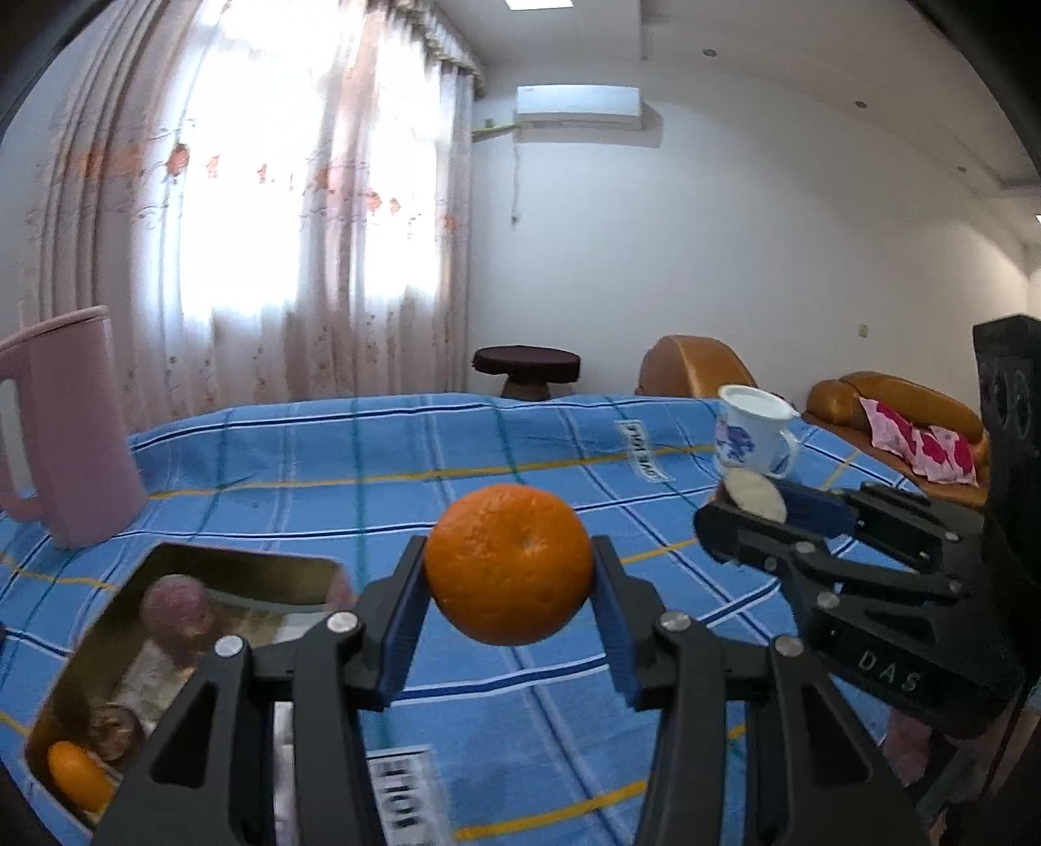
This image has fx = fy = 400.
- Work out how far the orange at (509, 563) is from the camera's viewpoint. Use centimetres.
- Looks like 9.1 cm.
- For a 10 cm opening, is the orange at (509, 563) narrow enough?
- Yes
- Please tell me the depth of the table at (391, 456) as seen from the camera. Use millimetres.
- About 392 mm.
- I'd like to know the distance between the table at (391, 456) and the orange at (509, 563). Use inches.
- Best guess: 12.8 in.
